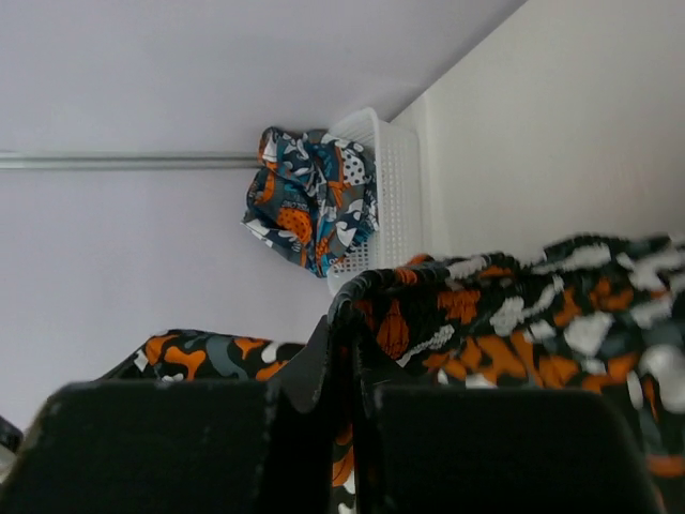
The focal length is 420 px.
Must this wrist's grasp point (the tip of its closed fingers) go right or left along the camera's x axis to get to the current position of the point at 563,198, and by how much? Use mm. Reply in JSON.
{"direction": "right", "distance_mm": 265}

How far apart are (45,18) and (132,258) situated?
46.1 centimetres

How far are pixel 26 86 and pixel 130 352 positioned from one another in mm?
481

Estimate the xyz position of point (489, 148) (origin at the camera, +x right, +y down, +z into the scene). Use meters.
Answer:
(0.212, -0.164, 0.585)

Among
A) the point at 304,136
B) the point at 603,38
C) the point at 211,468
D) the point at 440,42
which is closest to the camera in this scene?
the point at 211,468

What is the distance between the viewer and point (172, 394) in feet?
0.108

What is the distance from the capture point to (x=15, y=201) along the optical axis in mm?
748

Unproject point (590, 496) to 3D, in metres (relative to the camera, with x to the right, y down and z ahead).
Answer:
(0.017, 0.016, 0.028)

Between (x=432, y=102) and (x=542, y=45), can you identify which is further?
(x=432, y=102)

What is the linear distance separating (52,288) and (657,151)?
36.52 inches

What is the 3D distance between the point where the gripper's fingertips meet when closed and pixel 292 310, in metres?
0.812

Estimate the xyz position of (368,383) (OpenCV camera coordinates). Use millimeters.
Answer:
(5, 21, 74)

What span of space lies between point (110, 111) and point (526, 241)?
0.656 metres

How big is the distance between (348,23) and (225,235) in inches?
20.79

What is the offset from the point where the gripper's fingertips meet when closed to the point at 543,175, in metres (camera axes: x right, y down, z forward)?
(0.252, -0.127, 0.358)

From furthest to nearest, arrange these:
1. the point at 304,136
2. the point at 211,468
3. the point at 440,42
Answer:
the point at 304,136 > the point at 440,42 > the point at 211,468

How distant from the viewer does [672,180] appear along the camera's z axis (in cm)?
37.8

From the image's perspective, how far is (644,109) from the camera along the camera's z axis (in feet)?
1.293

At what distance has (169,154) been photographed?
2.774 ft

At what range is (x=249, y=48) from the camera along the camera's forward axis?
0.542 metres

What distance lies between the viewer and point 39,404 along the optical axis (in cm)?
73.9

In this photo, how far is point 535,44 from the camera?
1.637ft

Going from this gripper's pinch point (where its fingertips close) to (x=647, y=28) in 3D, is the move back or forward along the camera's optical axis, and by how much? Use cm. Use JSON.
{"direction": "forward", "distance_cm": 23.8}

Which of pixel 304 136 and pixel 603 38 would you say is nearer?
pixel 603 38

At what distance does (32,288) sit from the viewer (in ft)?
2.462

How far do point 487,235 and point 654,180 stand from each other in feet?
0.770

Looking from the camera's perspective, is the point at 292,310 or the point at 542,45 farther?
the point at 292,310
